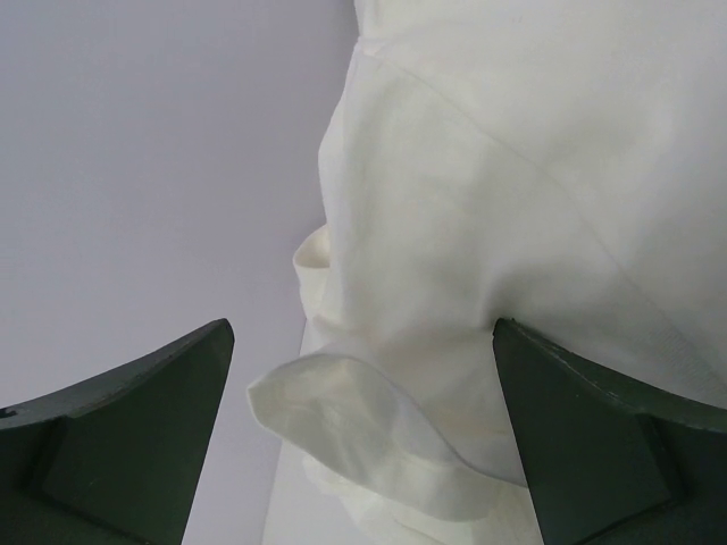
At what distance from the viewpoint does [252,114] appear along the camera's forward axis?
8.09 inches

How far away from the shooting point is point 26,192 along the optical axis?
0.178 meters

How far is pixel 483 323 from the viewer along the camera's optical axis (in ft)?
0.447

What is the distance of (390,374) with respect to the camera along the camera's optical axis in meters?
0.160

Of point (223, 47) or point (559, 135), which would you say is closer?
point (559, 135)

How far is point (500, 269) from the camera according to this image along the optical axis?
4.94 inches

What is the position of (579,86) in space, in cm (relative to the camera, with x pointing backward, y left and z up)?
(-10.3, -5.0, 4.5)

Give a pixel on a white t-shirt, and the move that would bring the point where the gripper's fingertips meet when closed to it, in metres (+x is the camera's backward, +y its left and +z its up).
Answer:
(489, 193), offset (0.026, -0.036, 0.041)

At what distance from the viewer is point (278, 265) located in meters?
0.266

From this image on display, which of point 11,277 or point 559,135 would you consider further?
point 11,277

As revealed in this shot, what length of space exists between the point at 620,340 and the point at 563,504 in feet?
0.132

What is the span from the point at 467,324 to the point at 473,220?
0.033 meters

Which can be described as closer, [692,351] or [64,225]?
[692,351]

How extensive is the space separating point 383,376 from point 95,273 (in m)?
0.150

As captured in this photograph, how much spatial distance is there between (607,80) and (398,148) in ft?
0.202

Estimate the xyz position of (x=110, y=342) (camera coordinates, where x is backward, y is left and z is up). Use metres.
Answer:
(-0.239, 0.138, -0.034)

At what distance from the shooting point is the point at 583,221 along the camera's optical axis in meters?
0.106

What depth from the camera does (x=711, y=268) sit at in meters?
0.090
